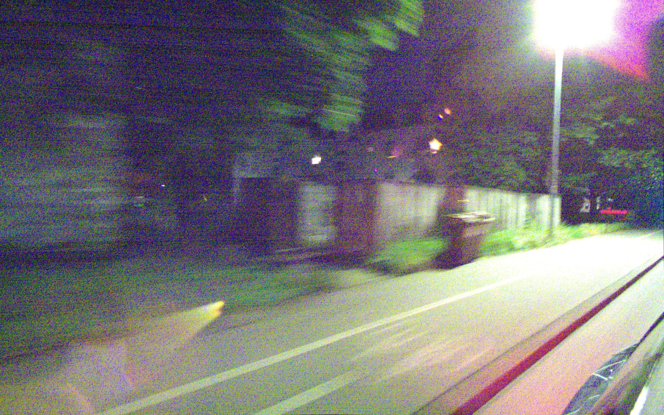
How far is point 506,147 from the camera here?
20.5 meters

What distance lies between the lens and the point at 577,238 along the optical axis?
43.7ft

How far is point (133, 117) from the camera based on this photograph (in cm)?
820

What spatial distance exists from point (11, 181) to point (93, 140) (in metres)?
1.91

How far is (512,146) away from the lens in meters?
20.3

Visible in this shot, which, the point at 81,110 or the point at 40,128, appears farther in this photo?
the point at 81,110

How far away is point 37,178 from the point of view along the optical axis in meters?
8.07

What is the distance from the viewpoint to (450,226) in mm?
7976

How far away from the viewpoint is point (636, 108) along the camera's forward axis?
754 inches

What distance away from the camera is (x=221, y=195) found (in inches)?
432

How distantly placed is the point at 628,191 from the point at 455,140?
26058 millimetres

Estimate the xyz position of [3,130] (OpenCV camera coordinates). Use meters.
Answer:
(-7.22, -1.57, 7.65)

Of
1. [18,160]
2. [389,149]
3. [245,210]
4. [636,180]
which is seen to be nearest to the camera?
[18,160]

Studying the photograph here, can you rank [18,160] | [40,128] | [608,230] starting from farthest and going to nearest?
[608,230], [18,160], [40,128]

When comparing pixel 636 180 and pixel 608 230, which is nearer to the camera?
pixel 608 230

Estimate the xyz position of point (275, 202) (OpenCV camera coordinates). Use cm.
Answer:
(-137, -3, 901)

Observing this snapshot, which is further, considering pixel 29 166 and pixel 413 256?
pixel 29 166

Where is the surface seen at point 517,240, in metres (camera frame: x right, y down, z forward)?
(5.75, 1.08, 10.38)

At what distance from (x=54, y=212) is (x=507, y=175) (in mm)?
20611

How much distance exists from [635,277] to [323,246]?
6515 millimetres

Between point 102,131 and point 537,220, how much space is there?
15.1 meters

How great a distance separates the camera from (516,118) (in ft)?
67.7

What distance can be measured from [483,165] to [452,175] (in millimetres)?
2790
